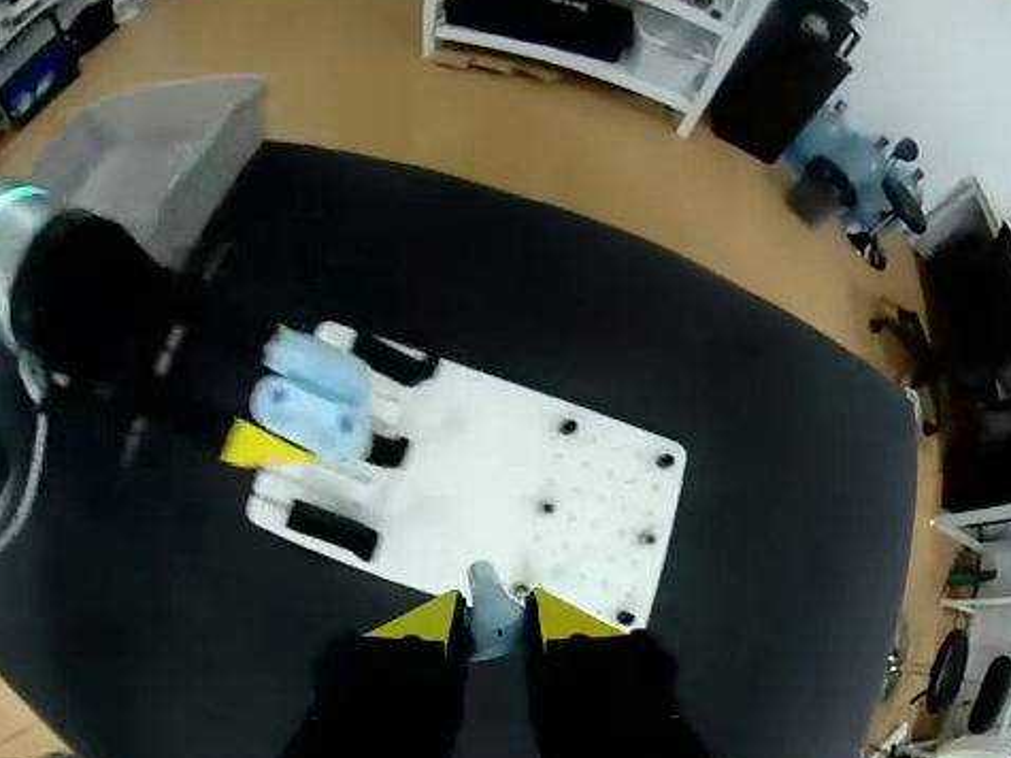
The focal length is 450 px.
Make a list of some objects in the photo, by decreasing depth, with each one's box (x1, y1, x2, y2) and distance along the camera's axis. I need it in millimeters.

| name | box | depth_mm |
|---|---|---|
| white shelf | [434, 23, 692, 111] | 1321 |
| white perforated board | [247, 360, 687, 628] | 318 |

